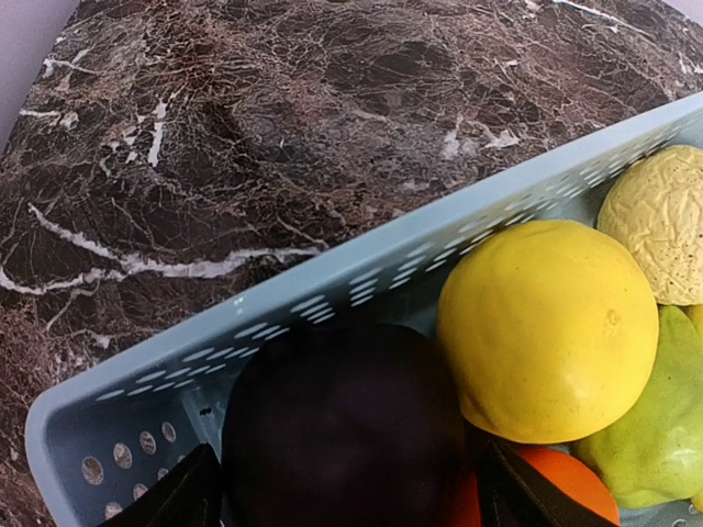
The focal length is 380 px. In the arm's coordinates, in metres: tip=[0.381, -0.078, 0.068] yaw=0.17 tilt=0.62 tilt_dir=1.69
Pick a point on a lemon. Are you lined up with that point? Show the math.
Lemon: pixel (547, 317)
Going straight down, the gripper lands at: (351, 464)
Error right in the image: about 0.051 m
Error up in the image: about 0.038 m
Image right, in the arm's axes = (cos(yaw), sin(yaw)) = (cos(0.17), sin(0.17)) = (0.986, 0.169)
Image up, in the arm's axes = (-sin(yaw), cos(yaw)) = (-0.169, 0.986)
Move = error right * image right + error up * image up = 0.051 * (0.986, 0.169) + 0.038 * (-0.169, 0.986) = (0.044, 0.046) m
New position = tip + move = (0.381, -0.078) + (0.044, 0.046) = (0.425, -0.032) m
Distance to move = sqrt(0.044^2 + 0.046^2) = 0.064 m
Lined up (within 0.02 m)? 0.064 >= 0.02, so no
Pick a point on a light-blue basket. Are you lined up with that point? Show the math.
Light-blue basket: pixel (137, 411)
Going straight down, the gripper lands at: (351, 464)
Error right in the image: about -0.073 m
Error up in the image: about 0.008 m
Image right, in the arm's axes = (cos(yaw), sin(yaw)) = (cos(0.17), sin(0.17)) = (0.986, 0.169)
Image up, in the arm's axes = (-sin(yaw), cos(yaw)) = (-0.169, 0.986)
Move = error right * image right + error up * image up = -0.073 * (0.986, 0.169) + 0.008 * (-0.169, 0.986) = (-0.073, -0.004) m
New position = tip + move = (0.381, -0.078) + (-0.073, -0.004) = (0.308, -0.082) m
Distance to move = sqrt((-0.073)^2 + (-0.004)^2) = 0.073 m
Lined up (within 0.02 m)? 0.073 >= 0.02, so no
